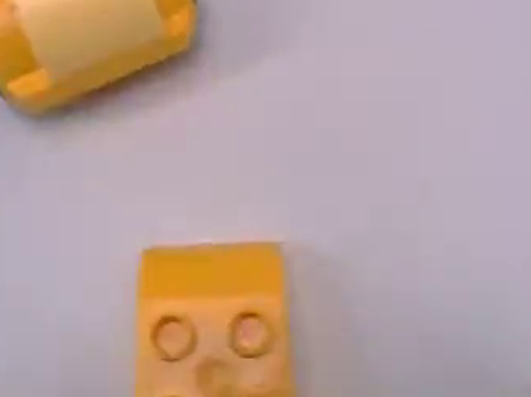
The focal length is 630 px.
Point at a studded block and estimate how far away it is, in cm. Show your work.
Position in the image: (214, 367)
Endpoints: (135, 364), (292, 364)
Size in the image = 292 - 135 = 157 px
Actual size: about 3.1 cm
Distance from the camera = focal length * actual size / size in the image = 630 * 3.1 / 157 = 12.4 cm
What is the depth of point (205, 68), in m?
0.18
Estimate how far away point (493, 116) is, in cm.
17.6
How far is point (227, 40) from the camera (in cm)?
18.9
